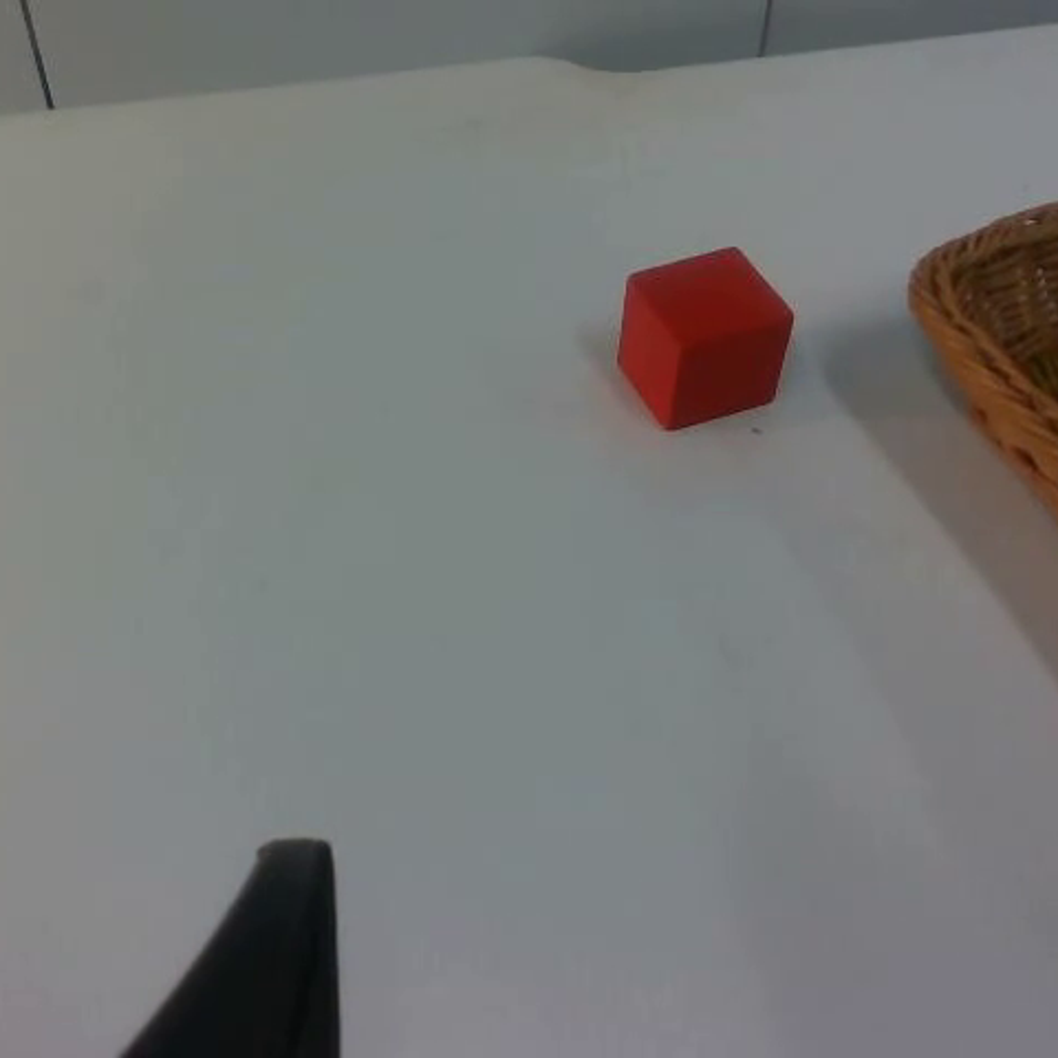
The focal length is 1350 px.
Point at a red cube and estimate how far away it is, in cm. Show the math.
Location: (706, 338)
Opposite edges: (617, 362), (791, 314)
Size in pixels = √((791 - 617)² + (362 - 314)²) = 180 px
Actual size ≈ 7.5 cm
Distance = focal length × actual size / size in pixels = 1350 × 7.5 / 180 = 56.2 cm
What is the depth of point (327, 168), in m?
0.696
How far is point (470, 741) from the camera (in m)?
0.464
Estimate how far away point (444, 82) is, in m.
0.744
